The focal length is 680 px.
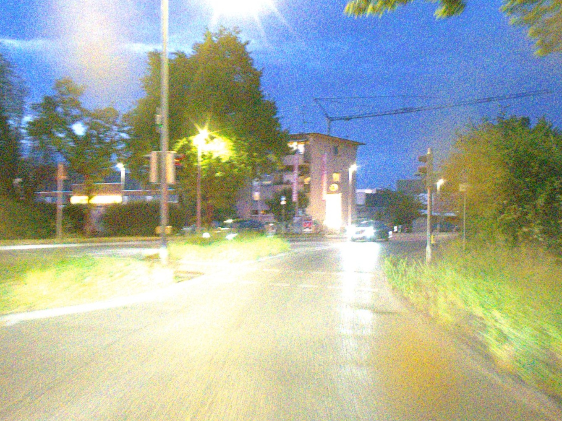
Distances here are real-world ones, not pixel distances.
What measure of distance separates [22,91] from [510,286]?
120 feet

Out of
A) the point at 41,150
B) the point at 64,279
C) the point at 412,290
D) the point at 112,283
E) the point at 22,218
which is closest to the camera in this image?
the point at 64,279

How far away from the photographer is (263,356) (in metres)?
7.47

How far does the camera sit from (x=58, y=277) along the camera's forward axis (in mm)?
10953

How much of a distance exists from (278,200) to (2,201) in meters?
34.2

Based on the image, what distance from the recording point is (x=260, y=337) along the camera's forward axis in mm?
8641

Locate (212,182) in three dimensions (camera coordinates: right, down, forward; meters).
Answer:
(-4.36, -1.71, 42.95)

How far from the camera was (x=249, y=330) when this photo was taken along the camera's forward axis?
9038mm

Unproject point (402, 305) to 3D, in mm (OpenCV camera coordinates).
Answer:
(2257, 1694, 12788)

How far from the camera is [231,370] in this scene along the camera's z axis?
264 inches

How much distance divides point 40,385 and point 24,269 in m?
7.13

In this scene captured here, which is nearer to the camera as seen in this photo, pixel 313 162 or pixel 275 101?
pixel 275 101

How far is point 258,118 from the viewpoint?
40.5 m

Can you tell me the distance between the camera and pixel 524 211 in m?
17.5

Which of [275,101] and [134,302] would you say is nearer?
[134,302]

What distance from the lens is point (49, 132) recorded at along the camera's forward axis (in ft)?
101

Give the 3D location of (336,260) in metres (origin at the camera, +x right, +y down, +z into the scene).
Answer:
(1.98, 1.70, 24.27)

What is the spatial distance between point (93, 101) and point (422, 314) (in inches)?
988

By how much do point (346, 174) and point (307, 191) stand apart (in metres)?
8.47

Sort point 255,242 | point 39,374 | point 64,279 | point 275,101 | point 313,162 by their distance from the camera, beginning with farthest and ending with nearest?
point 313,162, point 275,101, point 255,242, point 64,279, point 39,374

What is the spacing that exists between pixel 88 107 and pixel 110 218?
1122 centimetres

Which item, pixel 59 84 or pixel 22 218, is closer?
pixel 59 84

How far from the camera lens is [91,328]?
28.4 ft
